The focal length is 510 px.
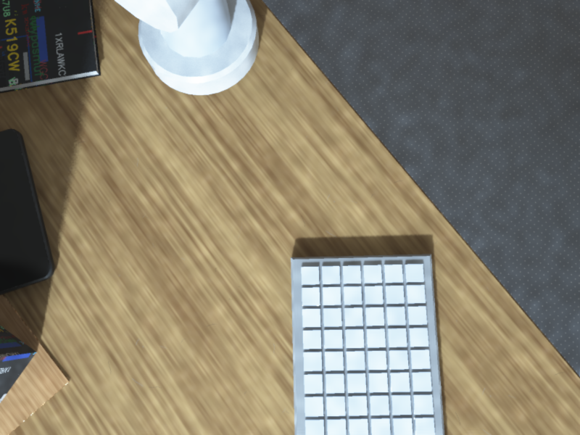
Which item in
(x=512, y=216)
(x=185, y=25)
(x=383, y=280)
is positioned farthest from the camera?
(x=512, y=216)

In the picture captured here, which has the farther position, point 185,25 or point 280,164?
point 280,164

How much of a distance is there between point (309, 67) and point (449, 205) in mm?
777

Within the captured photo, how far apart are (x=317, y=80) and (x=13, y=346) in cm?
38.0

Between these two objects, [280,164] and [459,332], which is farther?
[280,164]

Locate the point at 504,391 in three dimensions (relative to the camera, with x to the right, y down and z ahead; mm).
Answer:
(193, 157, 456)

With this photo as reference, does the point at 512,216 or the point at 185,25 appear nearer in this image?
the point at 185,25

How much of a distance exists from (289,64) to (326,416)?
1.123ft

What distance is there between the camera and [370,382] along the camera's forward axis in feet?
1.458

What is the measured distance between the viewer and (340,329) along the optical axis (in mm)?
456

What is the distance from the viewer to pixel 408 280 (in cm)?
46.0

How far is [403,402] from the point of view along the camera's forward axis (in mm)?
441

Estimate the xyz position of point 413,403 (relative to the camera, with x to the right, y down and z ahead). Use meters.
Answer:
(0.108, 0.162, 0.443)

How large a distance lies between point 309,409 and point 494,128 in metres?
1.000

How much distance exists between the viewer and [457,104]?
1245mm

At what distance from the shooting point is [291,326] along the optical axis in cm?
47.2

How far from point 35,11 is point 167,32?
0.580 ft

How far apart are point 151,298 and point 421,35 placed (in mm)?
1070

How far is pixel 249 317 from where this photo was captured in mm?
474

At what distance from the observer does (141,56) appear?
527mm

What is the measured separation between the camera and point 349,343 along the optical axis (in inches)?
17.76

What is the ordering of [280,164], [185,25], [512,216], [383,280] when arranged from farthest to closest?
[512,216] > [280,164] > [383,280] > [185,25]

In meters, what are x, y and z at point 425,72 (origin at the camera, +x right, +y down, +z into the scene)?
(0.337, -0.362, 1.263)
